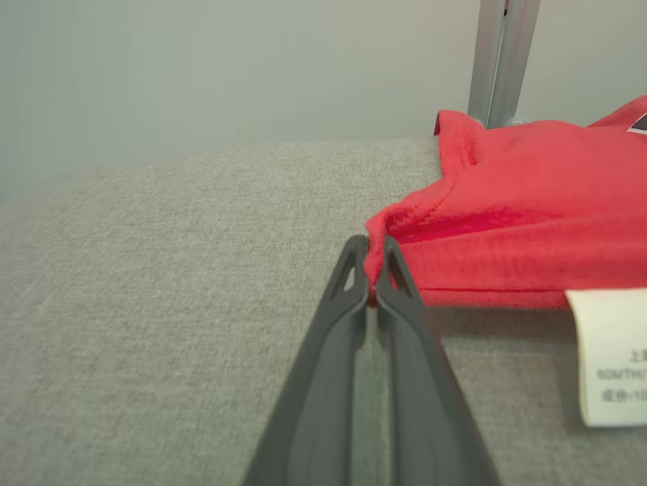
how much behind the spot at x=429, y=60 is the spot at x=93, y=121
142 millimeters
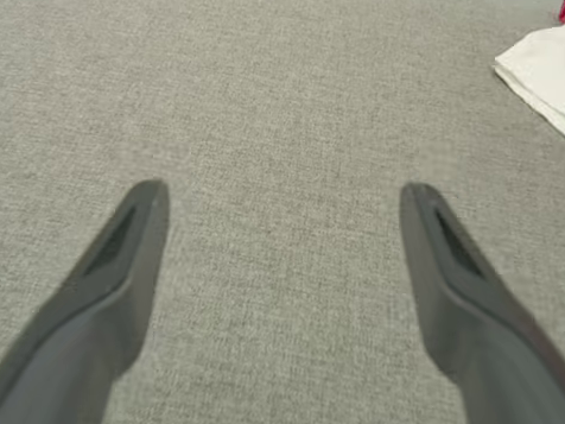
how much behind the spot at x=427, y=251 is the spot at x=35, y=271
91 millimeters
